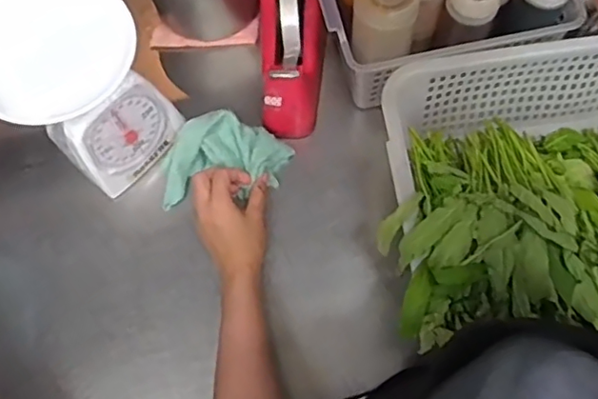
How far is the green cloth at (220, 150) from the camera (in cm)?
66.3
